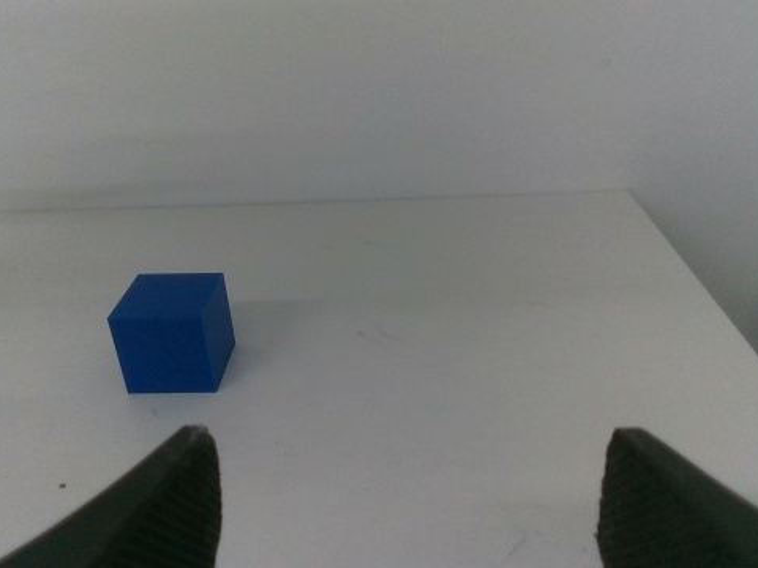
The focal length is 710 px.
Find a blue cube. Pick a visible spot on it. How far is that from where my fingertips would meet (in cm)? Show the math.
Where the fingertips would meet: pixel (414, 472), depth ≈ 11.9 cm
Blue cube: pixel (172, 333), depth ≈ 39.0 cm
Forward = object depth − fingertip depth = 39.0 − 11.9 = 27.1 cm
Right of the fingertips ≈ -11.6 cm
Down from the fingertips ≈ -0.4 cm
Distance = √(forward² + right² + down²) = √(27.1² + (-11.6)² + (-0.4)²) = 29.5 cm
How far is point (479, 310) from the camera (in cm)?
47.7
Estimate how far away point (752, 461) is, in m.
0.348
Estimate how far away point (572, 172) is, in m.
0.637
